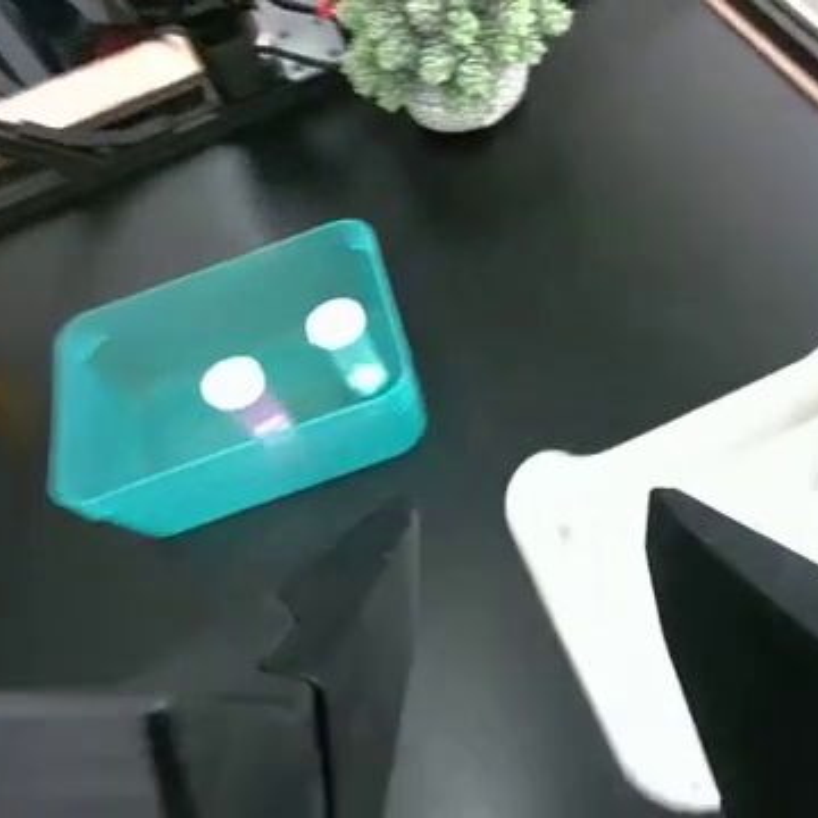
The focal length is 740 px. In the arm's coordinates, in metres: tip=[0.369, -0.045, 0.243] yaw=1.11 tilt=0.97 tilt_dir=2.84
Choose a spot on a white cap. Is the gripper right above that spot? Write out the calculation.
White cap: pixel (337, 319)
Going straight down, the gripper lands at: (618, 736)
Gap right in the picture ≈ -0.124 m
Gap up in the picture ≈ 0.204 m
Picture right, in the arm's axes = (cos(yaw), sin(yaw)) = (cos(1.11), sin(1.11)) = (0.445, 0.896)
Picture up, in the arm's axes = (-sin(yaw), cos(yaw)) = (-0.896, 0.445)
Move = gap right · picture right + gap up · picture up = -0.124 · (0.445, 0.896) + 0.204 · (-0.896, 0.445) = (-0.238, -0.020) m
Target = tip + move = (0.369, -0.045) + (-0.238, -0.020) = (0.131, -0.065) m
Distance to move = √((-0.238)² + (-0.020)²) = 0.239 m
Lined up (within 0.02 m)? 0.239 ≥ 0.02, so no
